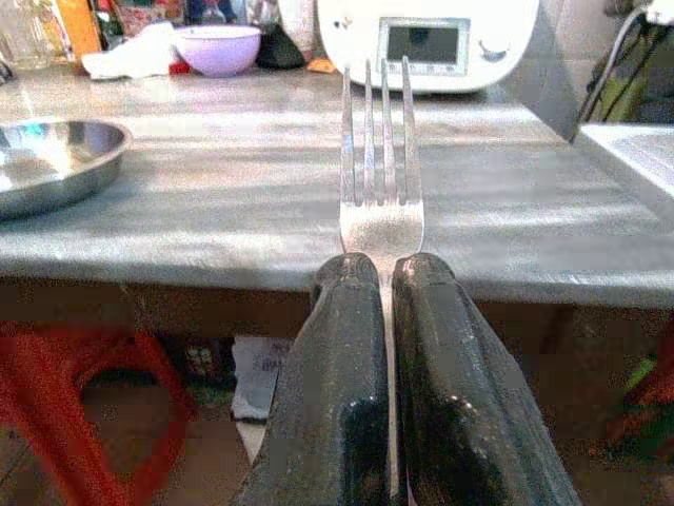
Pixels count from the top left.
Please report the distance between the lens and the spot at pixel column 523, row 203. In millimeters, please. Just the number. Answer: 321
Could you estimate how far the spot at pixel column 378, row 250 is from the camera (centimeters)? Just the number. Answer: 11
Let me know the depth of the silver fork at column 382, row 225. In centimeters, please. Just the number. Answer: 12
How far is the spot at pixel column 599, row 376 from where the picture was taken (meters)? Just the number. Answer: 0.30
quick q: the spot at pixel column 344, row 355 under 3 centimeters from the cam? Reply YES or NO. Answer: NO.
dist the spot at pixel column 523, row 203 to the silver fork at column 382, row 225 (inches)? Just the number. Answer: 10
